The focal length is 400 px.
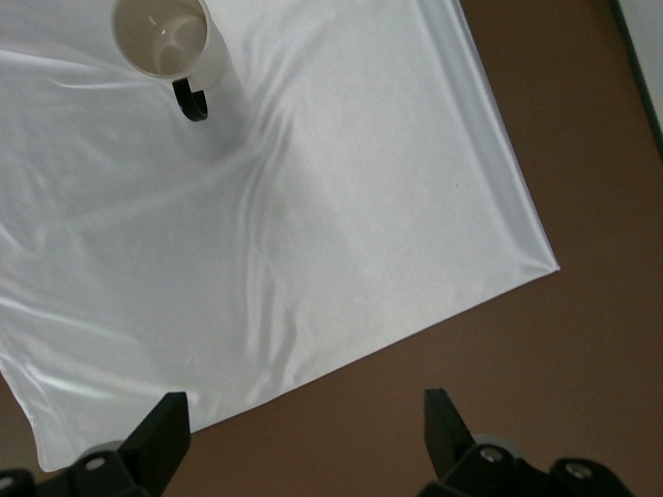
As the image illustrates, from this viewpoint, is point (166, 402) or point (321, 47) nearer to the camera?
point (166, 402)

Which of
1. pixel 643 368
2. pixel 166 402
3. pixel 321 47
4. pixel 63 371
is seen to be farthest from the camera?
pixel 643 368

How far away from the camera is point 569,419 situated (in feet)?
1.783

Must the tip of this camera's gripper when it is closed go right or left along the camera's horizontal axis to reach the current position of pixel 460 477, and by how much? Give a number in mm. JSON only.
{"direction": "right", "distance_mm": 41}

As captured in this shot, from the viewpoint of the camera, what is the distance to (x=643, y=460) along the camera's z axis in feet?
1.825

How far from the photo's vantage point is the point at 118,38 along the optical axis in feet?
1.224

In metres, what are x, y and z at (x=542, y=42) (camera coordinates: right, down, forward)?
(0.246, -0.245, 0.469)

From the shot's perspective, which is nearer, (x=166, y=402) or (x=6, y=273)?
(x=166, y=402)

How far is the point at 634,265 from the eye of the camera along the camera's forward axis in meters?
0.515

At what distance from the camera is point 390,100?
0.471 metres

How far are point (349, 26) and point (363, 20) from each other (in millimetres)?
17

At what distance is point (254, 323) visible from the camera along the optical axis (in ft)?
1.654

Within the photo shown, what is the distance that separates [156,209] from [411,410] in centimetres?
41.4

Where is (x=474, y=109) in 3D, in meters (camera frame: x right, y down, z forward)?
(0.168, -0.168, 0.475)

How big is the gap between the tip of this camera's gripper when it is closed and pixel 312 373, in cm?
36.6

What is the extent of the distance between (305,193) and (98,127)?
9.90 inches

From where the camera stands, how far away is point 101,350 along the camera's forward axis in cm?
50.2

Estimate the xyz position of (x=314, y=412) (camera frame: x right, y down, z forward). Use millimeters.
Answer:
(-26, 214, 527)

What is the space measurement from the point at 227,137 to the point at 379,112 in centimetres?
18.2

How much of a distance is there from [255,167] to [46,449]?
45.9 centimetres

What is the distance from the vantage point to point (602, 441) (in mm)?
550

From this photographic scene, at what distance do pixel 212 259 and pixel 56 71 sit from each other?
0.905ft

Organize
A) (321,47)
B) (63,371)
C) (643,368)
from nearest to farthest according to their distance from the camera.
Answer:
1. (321,47)
2. (63,371)
3. (643,368)

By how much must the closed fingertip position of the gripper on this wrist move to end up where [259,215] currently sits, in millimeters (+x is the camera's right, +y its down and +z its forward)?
(-79, -101, 322)

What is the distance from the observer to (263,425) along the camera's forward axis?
0.527 m

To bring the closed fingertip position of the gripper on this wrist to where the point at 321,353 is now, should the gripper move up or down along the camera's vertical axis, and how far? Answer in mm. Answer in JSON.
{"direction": "down", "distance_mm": 73}

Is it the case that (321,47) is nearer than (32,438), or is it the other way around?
(321,47)
